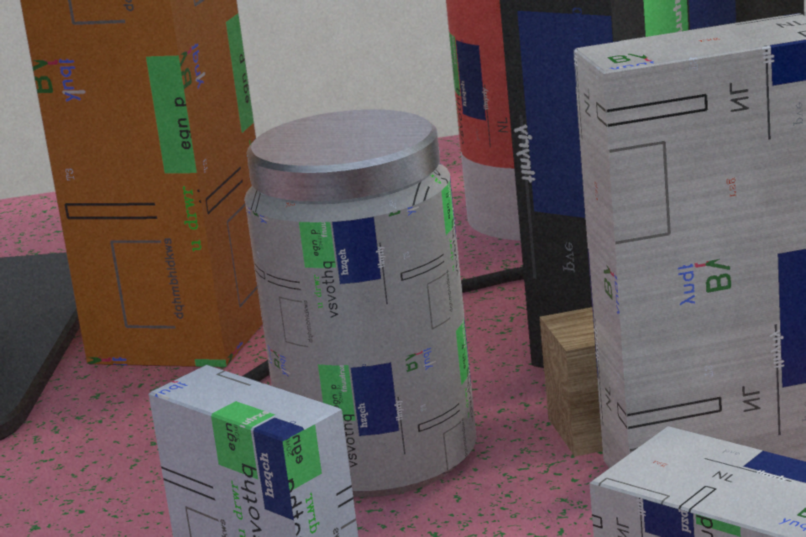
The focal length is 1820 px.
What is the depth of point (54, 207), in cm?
109.3
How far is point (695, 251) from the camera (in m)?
0.653
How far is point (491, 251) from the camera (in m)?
0.947
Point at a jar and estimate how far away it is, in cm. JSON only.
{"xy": [365, 289], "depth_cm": 67.3}
